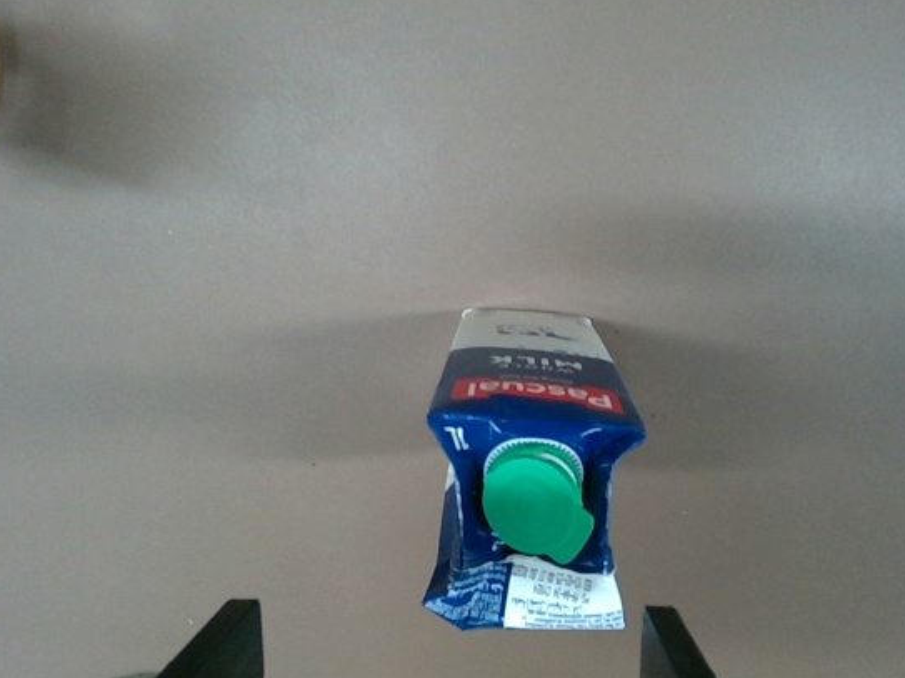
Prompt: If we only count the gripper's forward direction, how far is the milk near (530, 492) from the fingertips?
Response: 25 millimetres or so.

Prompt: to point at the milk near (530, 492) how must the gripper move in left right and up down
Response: Jog 21 millimetres right and 33 millimetres up.

